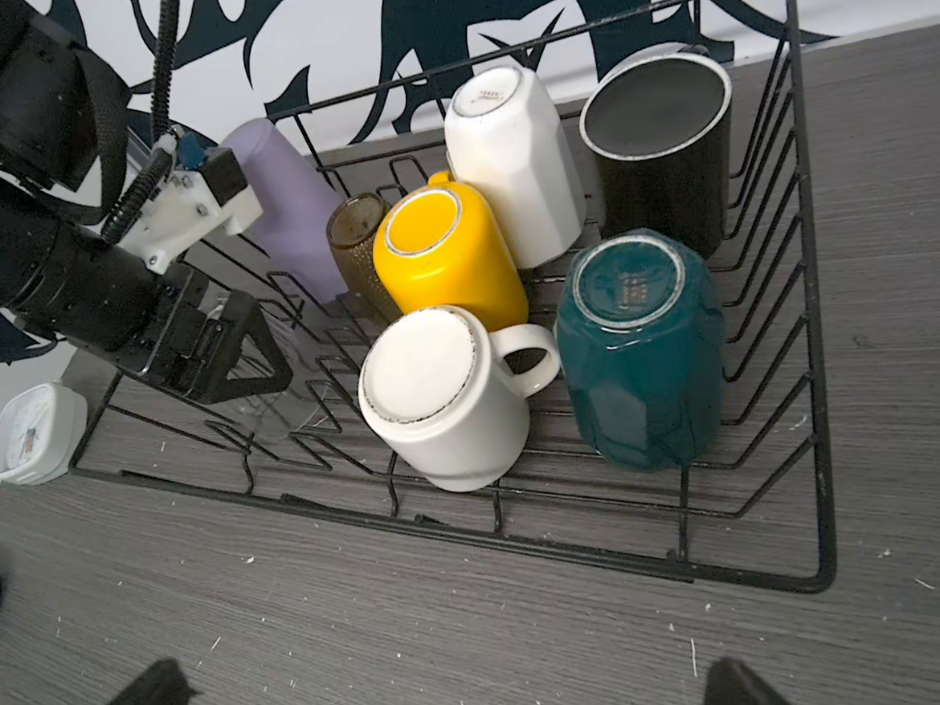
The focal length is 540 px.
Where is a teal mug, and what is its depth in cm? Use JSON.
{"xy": [640, 319], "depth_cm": 22.6}
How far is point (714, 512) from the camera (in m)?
0.288
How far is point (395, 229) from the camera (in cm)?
33.6
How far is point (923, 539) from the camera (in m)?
0.263
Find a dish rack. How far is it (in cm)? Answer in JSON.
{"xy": [710, 523], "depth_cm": 30.4}
